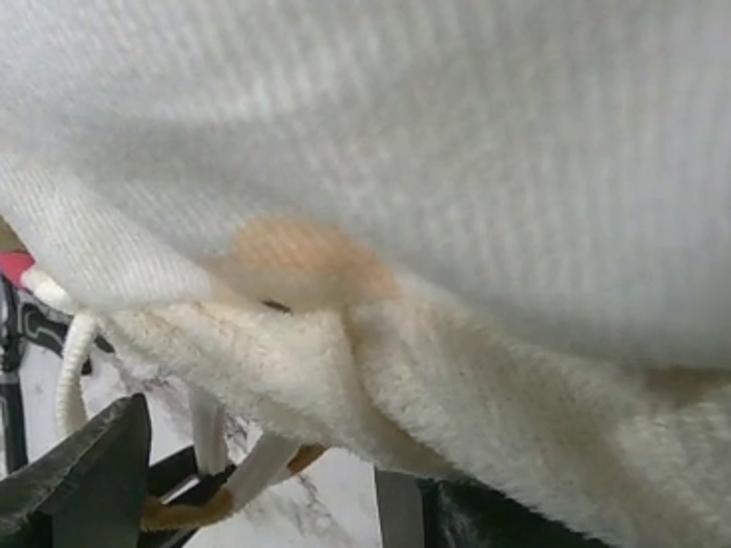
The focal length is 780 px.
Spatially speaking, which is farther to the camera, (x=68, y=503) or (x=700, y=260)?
(x=68, y=503)

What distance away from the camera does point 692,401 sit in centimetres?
7.2

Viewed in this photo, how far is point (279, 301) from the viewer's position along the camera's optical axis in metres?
0.084

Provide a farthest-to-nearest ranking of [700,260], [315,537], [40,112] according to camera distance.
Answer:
1. [315,537]
2. [40,112]
3. [700,260]

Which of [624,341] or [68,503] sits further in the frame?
[68,503]

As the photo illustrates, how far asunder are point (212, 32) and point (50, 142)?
0.100ft

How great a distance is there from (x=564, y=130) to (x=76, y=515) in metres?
0.074

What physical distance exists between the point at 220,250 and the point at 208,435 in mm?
85

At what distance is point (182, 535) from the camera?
6.44 inches

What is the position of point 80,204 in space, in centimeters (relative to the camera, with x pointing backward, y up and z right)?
(-9.1, 0.8, -3.4)

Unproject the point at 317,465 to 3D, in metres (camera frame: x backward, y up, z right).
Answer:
(-0.289, -0.072, -0.018)

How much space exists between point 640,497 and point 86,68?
0.067 m

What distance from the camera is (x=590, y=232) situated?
6.5cm

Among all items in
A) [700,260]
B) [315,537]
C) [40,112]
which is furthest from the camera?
[315,537]

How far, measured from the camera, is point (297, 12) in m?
0.064

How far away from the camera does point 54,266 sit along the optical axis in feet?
0.321

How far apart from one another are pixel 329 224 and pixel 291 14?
0.80 inches

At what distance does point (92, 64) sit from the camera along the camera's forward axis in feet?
0.243

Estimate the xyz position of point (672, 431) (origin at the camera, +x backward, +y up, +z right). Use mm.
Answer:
(-72, -14, 27)

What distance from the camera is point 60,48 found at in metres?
0.075

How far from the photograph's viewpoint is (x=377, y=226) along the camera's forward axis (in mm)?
73
